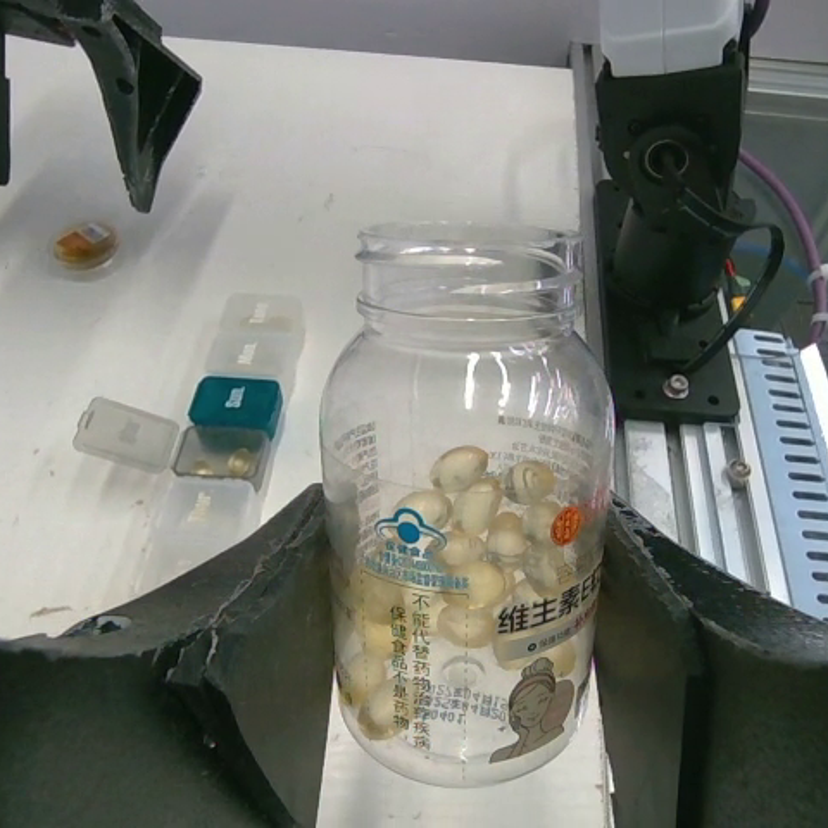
**Edge to edge, how wide is the bottle? Give it in inches.**
1.8 in

**depth of the bottle
Give it in inches.**
3.8 in

